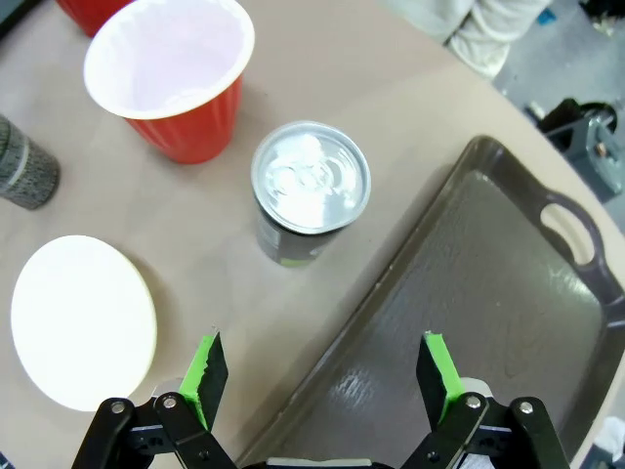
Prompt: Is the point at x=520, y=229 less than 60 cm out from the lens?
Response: Yes.

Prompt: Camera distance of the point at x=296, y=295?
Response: 25.6 cm.

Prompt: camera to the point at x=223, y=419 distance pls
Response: 23.3 cm.

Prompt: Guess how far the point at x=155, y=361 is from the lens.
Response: 23.3 cm.

